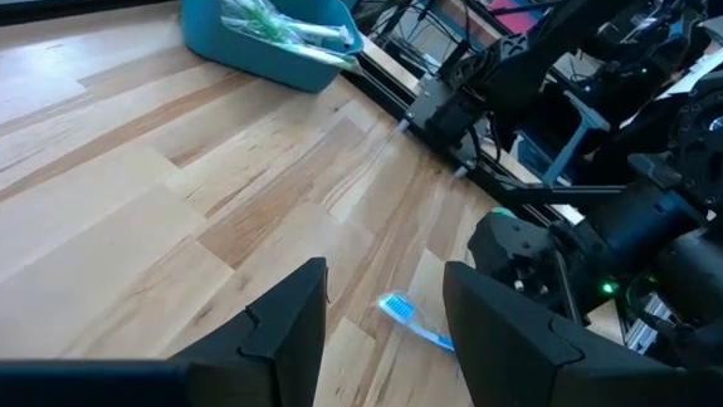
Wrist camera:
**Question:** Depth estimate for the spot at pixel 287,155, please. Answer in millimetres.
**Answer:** The depth is 418 millimetres.

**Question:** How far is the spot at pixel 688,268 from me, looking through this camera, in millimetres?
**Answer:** Close to 244 millimetres.

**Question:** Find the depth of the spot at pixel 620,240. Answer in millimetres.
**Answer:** The camera is 284 millimetres from the spot at pixel 620,240.

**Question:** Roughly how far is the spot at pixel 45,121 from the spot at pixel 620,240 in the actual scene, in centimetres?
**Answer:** Just about 42.1 centimetres.

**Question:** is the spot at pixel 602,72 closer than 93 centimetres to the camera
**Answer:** no

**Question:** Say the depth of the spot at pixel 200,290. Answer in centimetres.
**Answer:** That's 27.7 centimetres.

